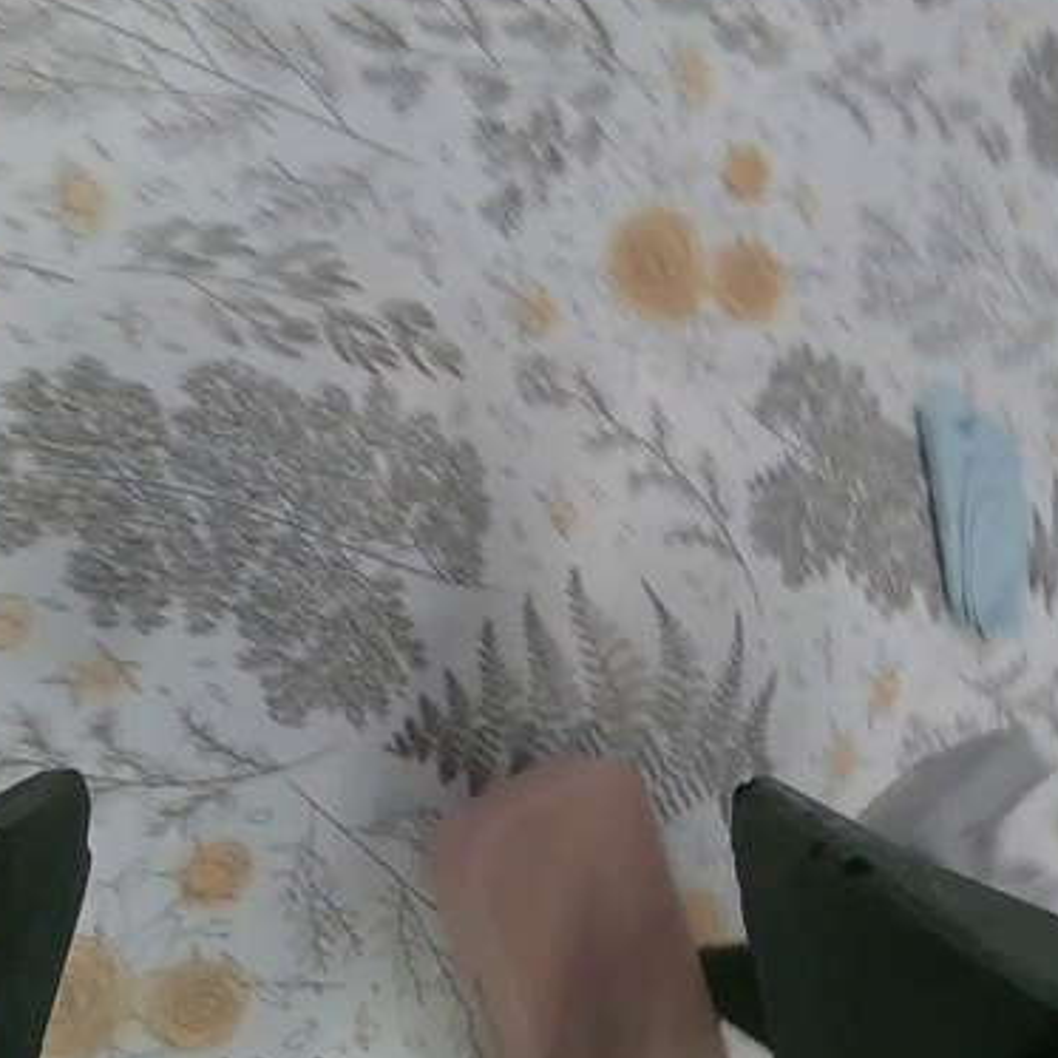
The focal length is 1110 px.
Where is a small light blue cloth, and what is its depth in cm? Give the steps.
Pixel: (977, 511)
Endpoints: (963, 394), (999, 635)
Apparent size = √((999 − 963)² + (635 − 394)²) = 244 px
True size ≈ 10.0 cm
Depth = focal length × true size / apparent size = 1110 × 10.0 / 244 = 45.5 cm
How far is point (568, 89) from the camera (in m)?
0.36
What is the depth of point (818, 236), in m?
0.41
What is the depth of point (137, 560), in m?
0.31
